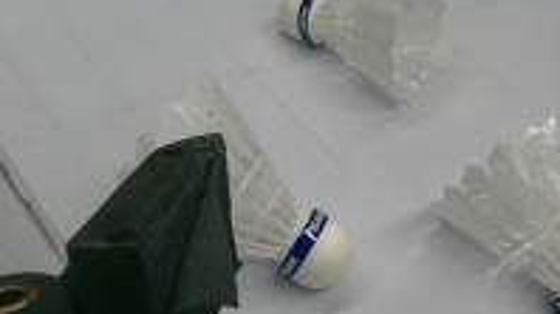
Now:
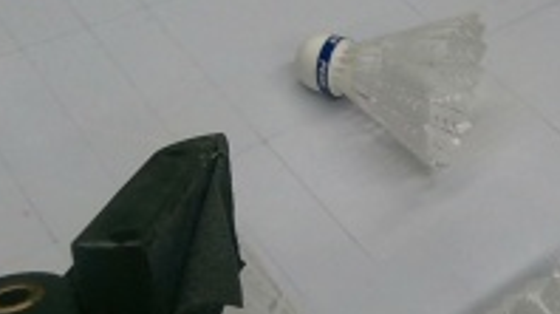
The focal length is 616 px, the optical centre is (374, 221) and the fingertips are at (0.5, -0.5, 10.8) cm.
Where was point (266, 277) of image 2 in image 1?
[248, 143]
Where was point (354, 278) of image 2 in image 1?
[326, 179]
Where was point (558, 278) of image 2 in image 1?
[503, 149]
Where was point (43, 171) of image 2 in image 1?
[50, 77]
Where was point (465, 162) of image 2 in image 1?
[426, 102]
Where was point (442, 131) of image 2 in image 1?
[407, 78]
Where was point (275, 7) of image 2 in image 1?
out of view
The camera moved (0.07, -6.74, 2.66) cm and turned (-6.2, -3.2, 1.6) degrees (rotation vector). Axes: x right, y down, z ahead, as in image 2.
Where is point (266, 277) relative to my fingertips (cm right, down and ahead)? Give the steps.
Same point in image 1: (248, 143)
Lens distortion: small
Corrected for the turn = (248, 143) rotated by (6.2, 3.2, -1.6) degrees = (278, 78)
Shift in y = 78 - 277 = -199 px
Pixels from centre = 78 - 221 = -143 px
Depth = (focal length * move down - pixels from centre * move ahead) / shift = (616 * (-6.74) - (-143) * 2.66) / (-199) = (-4151.84 - (-380.38)) / (-199) = -3771.46 / (-199) = 19.0 cm
Right of the camera = (x - centre x) * depth / focal length = (266 - 374) * 19.0 / 616 = -3.3 cm
Down from the camera = (y - centre y) * depth / focal length = (277 - 221) * 19.0 / 616 = 1.7 cm
From the fingertips = (right, down, depth) - fingertips = (-3.3, 1.7, 19.0) - (0.5, -0.5, 10.8) = (-3.8, 2.2, 8.2) cm
Is that point where the fingertips would close? no
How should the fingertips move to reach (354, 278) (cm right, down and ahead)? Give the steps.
Same point in image 1: (326, 179)
Lens distortion: small
Corrected for the turn = (326, 179) rotated by (6.2, 3.2, -1.6) degrees = (358, 112)
Shift in y = 112 - 278 = -166 px
Pixels from centre = 112 - 221 = -109 px
Depth = (focal length * move down - pixels from centre * move ahead) / shift = (616 * (-6.74) - (-109) * 2.66) / (-166) = (-4151.84 - (-289.94)) / (-166) = -3861.9 / (-166) = 23.3 cm
Right of the camera = (x - centre x) * depth / focal length = (354 - 374) * 23.3 / 616 = -0.8 cm
Down from the camera = (y - centre y) * depth / focal length = (278 - 221) * 23.3 / 616 = 2.2 cm
From the fingertips = (right, down, depth) - fingertips = (-0.8, 2.2, 23.3) - (0.5, -0.5, 10.8) = (-1.3, 2.7, 12.5) cm
Is that point where the fingertips would close? no
